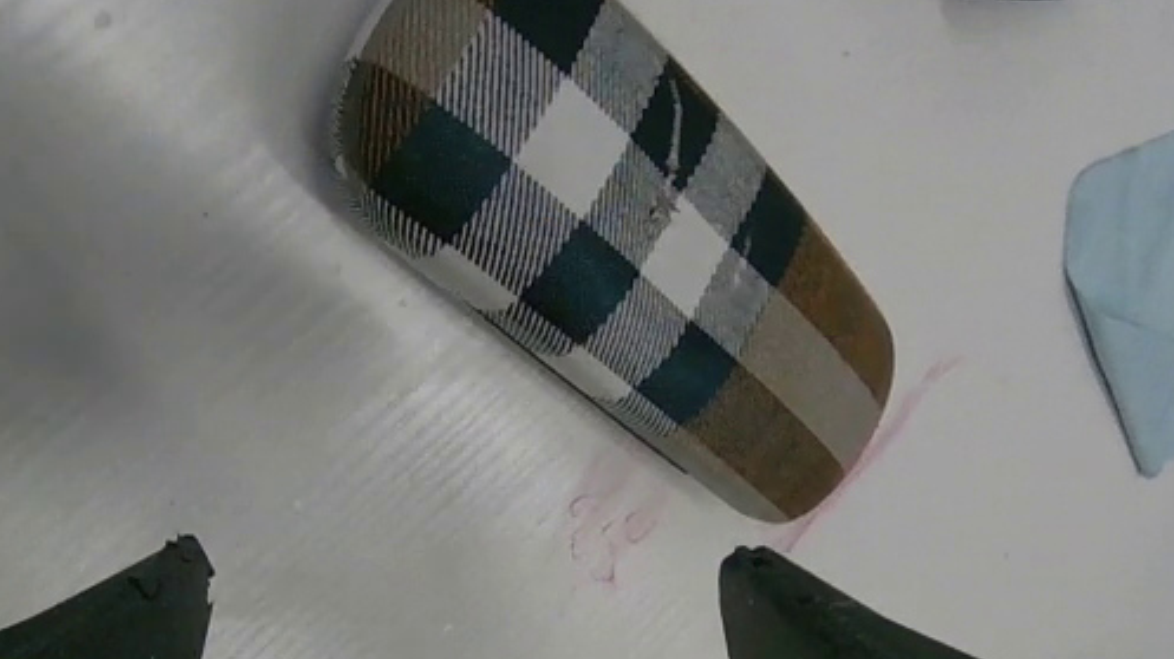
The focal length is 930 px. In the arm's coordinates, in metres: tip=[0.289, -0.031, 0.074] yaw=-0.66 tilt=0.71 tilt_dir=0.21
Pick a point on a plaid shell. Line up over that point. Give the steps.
Plaid shell: pixel (525, 142)
Spot straight below the gripper: (336, 449)
Error right in the image: about 0.025 m
Error up in the image: about 0.064 m
Image right, in the arm's axes = (cos(yaw), sin(yaw)) = (cos(-0.66), sin(-0.66)) = (0.790, -0.613)
Image up, in the arm's axes = (-sin(yaw), cos(yaw)) = (0.613, 0.790)
Move = error right * image right + error up * image up = 0.025 * (0.790, -0.613) + 0.064 * (0.613, 0.790) = (0.059, 0.035) m
Goal = tip + move = (0.289, -0.031) + (0.059, 0.035) = (0.348, 0.004) m
Distance to move = sqrt(0.059^2 + 0.035^2) = 0.069 m
Lined up before moving (within 0.02 m)? 0.069 >= 0.02, so no
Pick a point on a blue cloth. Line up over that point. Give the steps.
Blue cloth: pixel (1165, 213)
Spot straight below the gripper: (336, 449)
Error right in the image: about 0.290 m
Error up in the image: about 0.037 m
Image right, in the arm's axes = (cos(yaw), sin(yaw)) = (cos(-0.66), sin(-0.66)) = (0.790, -0.613)
Image up, in the arm's axes = (-sin(yaw), cos(yaw)) = (0.613, 0.790)
Move = error right * image right + error up * image up = 0.290 * (0.790, -0.613) + 0.037 * (0.613, 0.790) = (0.252, -0.149) m
Goal = tip + move = (0.289, -0.031) + (0.252, -0.149) = (0.541, -0.180) m
Distance to move = sqrt(0.252^2 + (-0.149)^2) = 0.293 m
Lined up before moving (within 0.02 m)? 0.293 >= 0.02, so no
